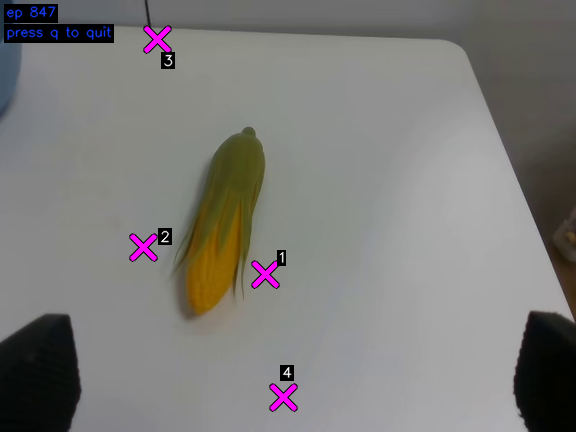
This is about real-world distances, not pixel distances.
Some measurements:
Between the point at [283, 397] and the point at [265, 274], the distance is 10.3 centimetres.
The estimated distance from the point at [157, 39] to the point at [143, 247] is 30.0 centimetres.
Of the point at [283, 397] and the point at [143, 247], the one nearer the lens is the point at [283, 397].
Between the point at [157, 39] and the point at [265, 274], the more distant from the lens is the point at [157, 39].
